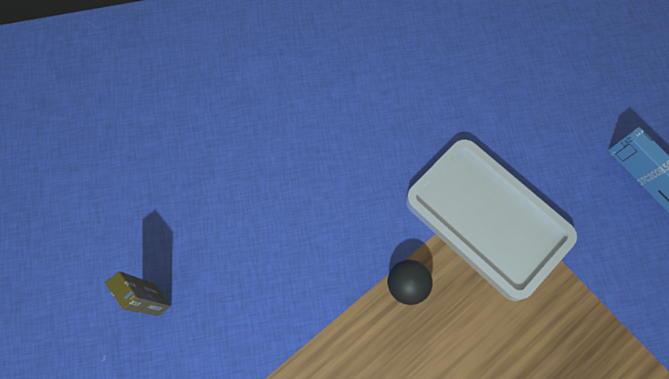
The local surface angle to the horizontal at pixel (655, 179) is 90 degrees.
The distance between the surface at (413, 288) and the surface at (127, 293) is 23.1 centimetres.
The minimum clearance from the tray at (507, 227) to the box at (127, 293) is 24.0 centimetres.
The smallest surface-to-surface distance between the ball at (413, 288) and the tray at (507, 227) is 3.5 centimetres.
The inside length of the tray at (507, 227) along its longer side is 12.7 centimetres.
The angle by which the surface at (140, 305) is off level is 90 degrees.
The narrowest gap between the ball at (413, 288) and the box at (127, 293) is 19.9 centimetres.
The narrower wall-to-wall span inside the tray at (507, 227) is 7.4 centimetres.
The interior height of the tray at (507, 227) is 0.8 centimetres.
